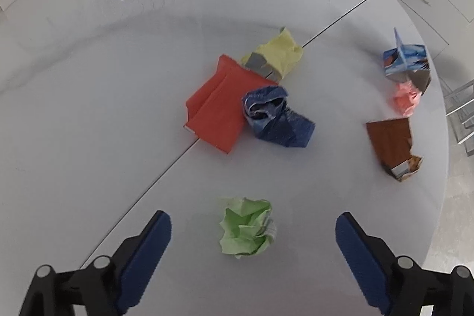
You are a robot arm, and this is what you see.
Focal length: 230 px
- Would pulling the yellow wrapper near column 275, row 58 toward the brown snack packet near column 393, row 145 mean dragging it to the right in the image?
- Yes.
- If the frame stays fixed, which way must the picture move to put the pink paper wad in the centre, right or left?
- Left.
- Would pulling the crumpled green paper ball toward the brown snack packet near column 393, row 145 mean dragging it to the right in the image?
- Yes.
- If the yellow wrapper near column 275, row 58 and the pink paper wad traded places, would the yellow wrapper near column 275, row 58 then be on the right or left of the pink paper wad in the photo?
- Right.
